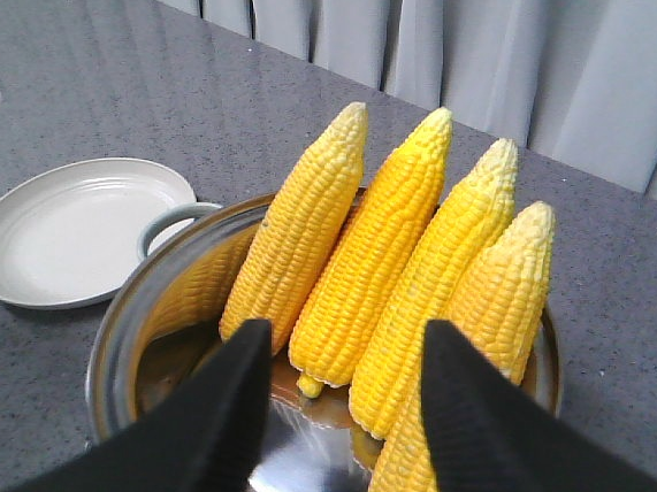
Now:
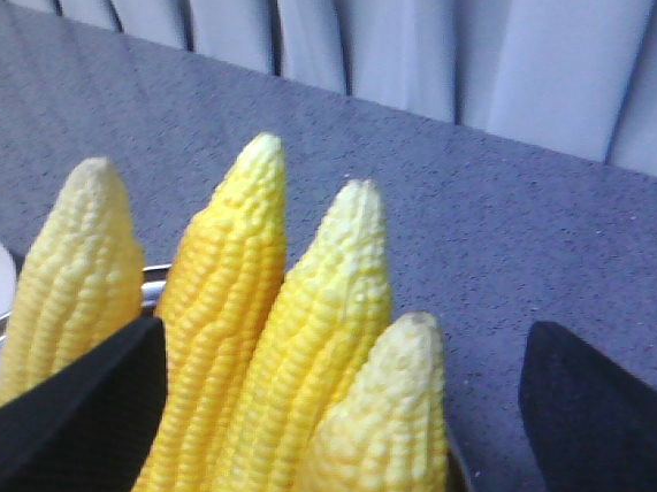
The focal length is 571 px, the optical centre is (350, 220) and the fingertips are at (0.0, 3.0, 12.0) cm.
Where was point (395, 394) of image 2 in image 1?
[530, 236]
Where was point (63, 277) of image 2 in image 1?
[331, 164]
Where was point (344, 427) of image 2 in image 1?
[498, 251]
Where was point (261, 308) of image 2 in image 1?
[429, 209]
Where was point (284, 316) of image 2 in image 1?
[454, 206]
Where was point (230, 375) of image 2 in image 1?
[406, 244]
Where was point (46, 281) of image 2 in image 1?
[320, 165]
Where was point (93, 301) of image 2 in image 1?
[342, 182]
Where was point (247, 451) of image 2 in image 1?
[421, 278]
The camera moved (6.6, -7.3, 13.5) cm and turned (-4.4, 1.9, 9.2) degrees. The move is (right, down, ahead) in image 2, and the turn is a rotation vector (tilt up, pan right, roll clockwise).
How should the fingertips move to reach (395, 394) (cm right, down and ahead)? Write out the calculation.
Match in image 1: (530, 236)
Lens distortion: small
Corrected for the turn = (530, 236) rotated by (4.4, -1.9, -9.2) degrees = (507, 165)
Disparity in y = 165 - 394 = -229 px
Pixels from centre = 165 - 220 = -55 px
Depth = (focal length * move down - pixels from centre * move ahead) / disparity = (571 * (-7.3) - (-55) * 13.5) / (-229) = (-4168.3 - (-742.5)) / (-229) = -3425.8 / (-229) = 15.0 cm
Right of the camera = (x - centre x) * depth / focal length = (395 - 350) * 15.0 / 571 = 1.2 cm
Down from the camera = (y - centre y) * depth / focal length = (394 - 220) * 15.0 / 571 = 4.6 cm
Offset = (right, down, depth) - fingertips = (1.2, 4.6, 15.0) - (0.0, 3.0, 12.0) = (1.2, 1.6, 3.0) cm
If I closed now, would that point be between the fingertips? no
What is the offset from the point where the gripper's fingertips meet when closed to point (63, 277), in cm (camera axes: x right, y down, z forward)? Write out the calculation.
Match in image 1: (331, 164)
Lens distortion: small
Corrected for the turn = (331, 164) rotated by (4.4, -1.9, -9.2) degrees = (299, 125)
Disparity in x = 299 - 63 = 236 px
Pixels from centre = 299 - 350 = -51 px
Depth = (focal length * move right - pixels from centre * move ahead) / disparity = (571 * 6.6 - (-51) * 13.5) / 236 = (3768.6 - (-688.5)) / 236 = 4457.1 / 236 = 18.9 cm
Right of the camera = (x - centre x) * depth / focal length = (63 - 350) * 18.9 / 571 = -9.5 cm
Down from the camera = (y - centre y) * depth / focal length = (277 - 220) * 18.9 / 571 = 1.9 cm
Offset = (right, down, depth) - fingertips = (-9.5, 1.9, 18.9) - (0.0, 3.0, 12.0) = (-9.5, -1.1, 6.9) cm
If I closed now, would that point be between the fingertips? no
